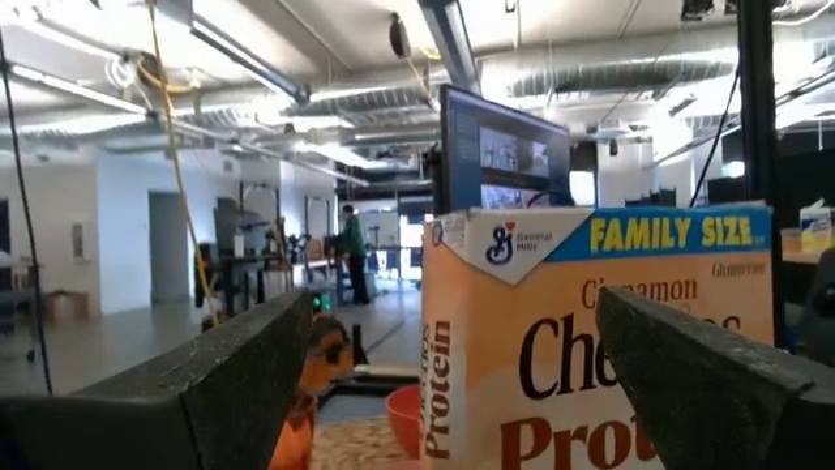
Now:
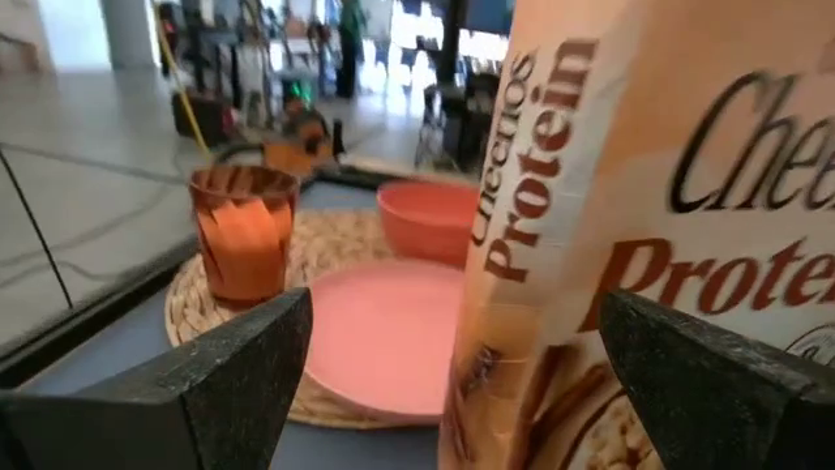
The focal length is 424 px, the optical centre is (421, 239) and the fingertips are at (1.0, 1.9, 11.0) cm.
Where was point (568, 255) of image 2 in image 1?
[468, 437]
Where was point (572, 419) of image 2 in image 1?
out of view
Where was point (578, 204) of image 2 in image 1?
[463, 405]
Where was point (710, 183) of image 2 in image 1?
[546, 380]
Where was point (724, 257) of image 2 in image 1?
[593, 423]
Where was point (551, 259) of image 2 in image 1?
[459, 441]
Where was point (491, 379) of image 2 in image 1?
out of view
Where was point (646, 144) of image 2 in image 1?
[493, 365]
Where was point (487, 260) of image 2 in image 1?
[425, 447]
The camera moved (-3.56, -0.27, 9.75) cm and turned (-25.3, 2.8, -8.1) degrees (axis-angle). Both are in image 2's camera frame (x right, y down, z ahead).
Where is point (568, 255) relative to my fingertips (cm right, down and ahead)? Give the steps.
Same point in image 1: (468, 437)
Lens distortion: small
With the camera's turn undone = (468, 437) rotated by (25.3, -2.8, 8.1) degrees = (430, 240)
Parallax in x = 430 - 568 = -138 px
Pixels from centre = 430 - 421 = 9 px
Depth = (focal length * move right - pixels from centre * move ahead) / parallax = (424 * (-3.56) - 9 * 9.75) / (-138) = (-1509.44 - 87.75) / (-138) = -1597.19 / (-138) = 11.6 cm
Right of the camera = (x - centre x) * depth / focal length = (568 - 421) * 11.6 / 424 = 4.0 cm
Down from the camera = (y - centre y) * depth / focal length = (255 - 239) * 11.6 / 424 = 0.4 cm
Offset = (right, down, depth) - fingertips = (4.0, 0.4, 11.6) - (1.0, 1.9, 11.0) = (3.0, -1.5, 0.6) cm
Between the fingers? maybe
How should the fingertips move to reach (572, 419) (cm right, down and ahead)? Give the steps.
Same point in image 1: out of view, so can't triangulate
Estimated depth: about 16.0 cm
Right of the camera = (x - centre x) * depth / focal length = (572 - 421) * 16.0 / 424 = 5.7 cm
Down from the camera = (y - centre y) * depth / focal length = (419 - 239) * 16.0 / 424 = 6.8 cm
Offset = (right, down, depth) - fingertips = (5.7, 6.8, 16.0) - (1.0, 1.9, 11.0) = (4.7, 4.9, 5.0) cm
Between the fingers? no
